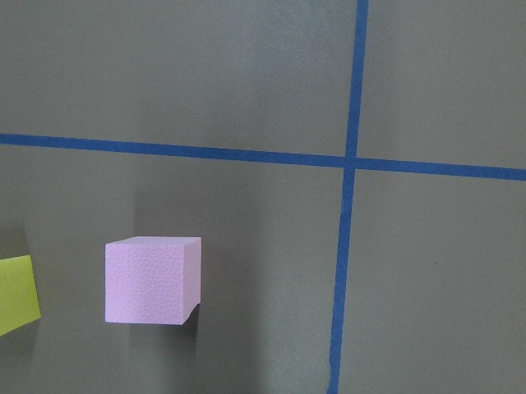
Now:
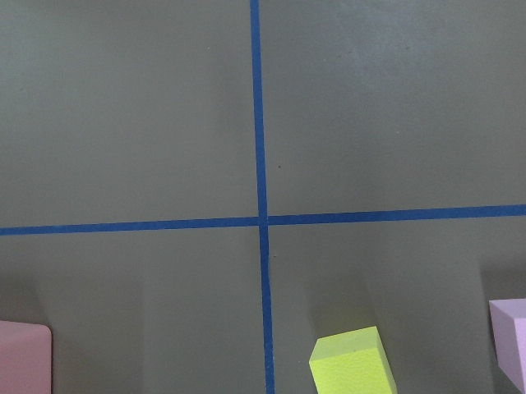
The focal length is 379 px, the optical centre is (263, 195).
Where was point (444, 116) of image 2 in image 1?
[124, 47]
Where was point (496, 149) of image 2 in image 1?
[166, 88]
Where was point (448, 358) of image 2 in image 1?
[95, 291]
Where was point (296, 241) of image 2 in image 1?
out of view
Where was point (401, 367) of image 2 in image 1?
[51, 298]
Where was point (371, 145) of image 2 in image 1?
[52, 67]
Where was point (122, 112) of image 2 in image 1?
out of view
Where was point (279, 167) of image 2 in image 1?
out of view
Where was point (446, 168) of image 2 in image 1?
[119, 101]
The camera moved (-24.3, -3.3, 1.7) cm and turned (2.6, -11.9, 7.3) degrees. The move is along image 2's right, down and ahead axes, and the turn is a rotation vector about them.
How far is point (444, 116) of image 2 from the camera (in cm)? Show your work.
Same point in image 1: (124, 47)
Lens distortion: small
Without the rotation = (124, 47) rotated by (-2.6, 11.9, -7.3) degrees = (194, 87)
Shift in x = 194 - 444 = -250 px
Pixels from centre = 194 - 263 = -69 px
Depth = (focal length * move right - pixels from centre * move ahead) / shift = (379 * (-24.3) - (-69) * 1.7) / (-250) = (-9209.7 - (-117.3)) / (-250) = -9092.4 / (-250) = 36.4 cm
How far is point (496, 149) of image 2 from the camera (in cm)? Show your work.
Same point in image 1: (166, 88)
Lens distortion: small
Without the rotation = (166, 88) rotated by (-2.6, 11.9, -7.3) degrees = (236, 117)
Shift in x = 236 - 496 = -260 px
Pixels from centre = 236 - 263 = -27 px
Depth = (focal length * move right - pixels from centre * move ahead) / shift = (379 * (-24.3) - (-27) * 1.7) / (-260) = (-9209.7 - (-45.9)) / (-260) = -9163.8 / (-260) = 35.2 cm
